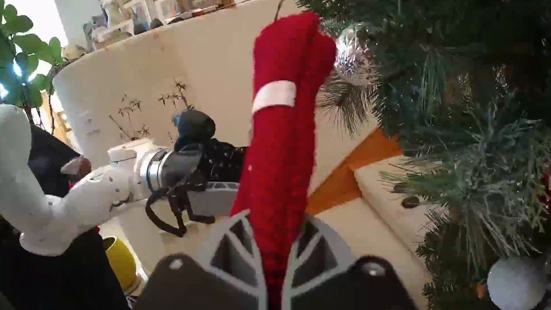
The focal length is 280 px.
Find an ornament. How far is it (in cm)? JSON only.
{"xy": [355, 66], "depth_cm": 30.9}
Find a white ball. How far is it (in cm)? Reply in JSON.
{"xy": [516, 279], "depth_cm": 23.4}
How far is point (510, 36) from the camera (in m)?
0.21
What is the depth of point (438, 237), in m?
0.31
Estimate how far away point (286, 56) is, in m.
0.10
